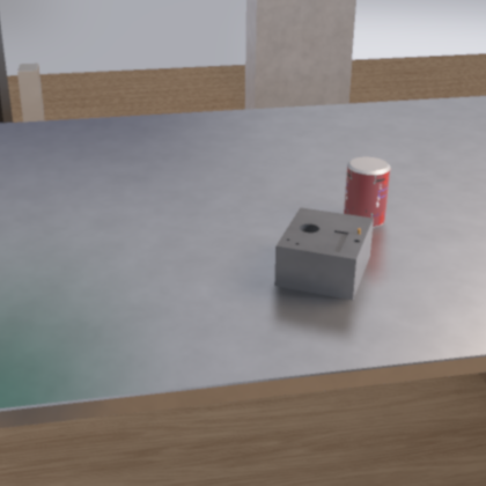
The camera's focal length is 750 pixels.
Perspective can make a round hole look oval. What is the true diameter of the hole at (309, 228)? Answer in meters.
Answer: 0.03
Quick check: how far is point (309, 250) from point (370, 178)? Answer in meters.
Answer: 0.24
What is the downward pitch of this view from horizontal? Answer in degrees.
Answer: 28
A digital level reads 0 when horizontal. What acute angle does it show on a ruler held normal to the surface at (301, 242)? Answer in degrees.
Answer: 90
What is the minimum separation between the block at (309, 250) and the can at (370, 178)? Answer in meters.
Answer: 0.09
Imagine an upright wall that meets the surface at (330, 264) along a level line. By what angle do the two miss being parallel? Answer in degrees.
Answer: 0
